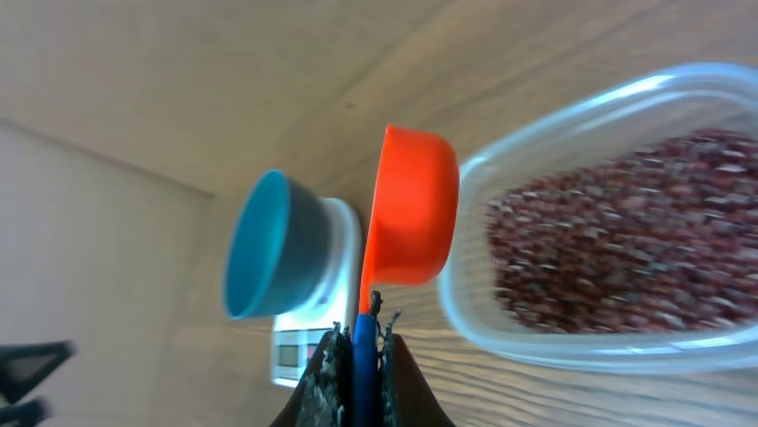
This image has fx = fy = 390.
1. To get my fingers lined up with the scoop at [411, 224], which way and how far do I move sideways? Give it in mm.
11 millimetres right
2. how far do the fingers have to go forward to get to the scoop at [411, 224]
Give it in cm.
3.9 centimetres
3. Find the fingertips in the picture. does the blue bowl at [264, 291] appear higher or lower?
Higher
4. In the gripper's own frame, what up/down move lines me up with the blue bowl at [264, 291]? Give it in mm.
146 millimetres down
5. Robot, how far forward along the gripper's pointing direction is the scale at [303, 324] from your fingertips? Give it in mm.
278 millimetres
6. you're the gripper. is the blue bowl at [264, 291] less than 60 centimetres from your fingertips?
Yep
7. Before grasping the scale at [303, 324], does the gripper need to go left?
Yep
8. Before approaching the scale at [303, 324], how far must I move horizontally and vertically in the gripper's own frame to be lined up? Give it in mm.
85 millimetres left; 231 millimetres down
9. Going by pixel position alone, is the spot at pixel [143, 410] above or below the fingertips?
Below
